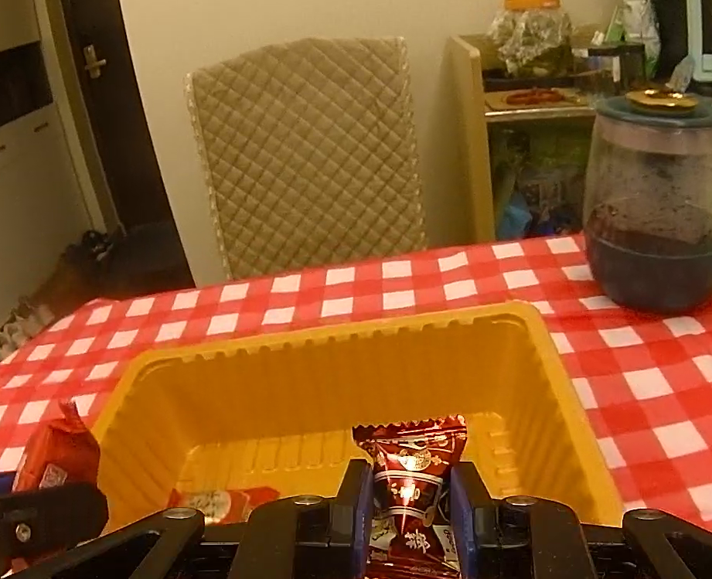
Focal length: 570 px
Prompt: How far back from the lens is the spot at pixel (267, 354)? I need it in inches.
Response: The spot at pixel (267, 354) appears at a camera distance of 14.5 inches.

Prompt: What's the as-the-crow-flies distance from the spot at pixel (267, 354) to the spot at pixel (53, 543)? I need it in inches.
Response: The real-world distance between the spot at pixel (267, 354) and the spot at pixel (53, 543) is approximately 9.6 inches.

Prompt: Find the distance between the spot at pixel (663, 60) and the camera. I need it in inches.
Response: The spot at pixel (663, 60) sits 38.9 inches from the camera.

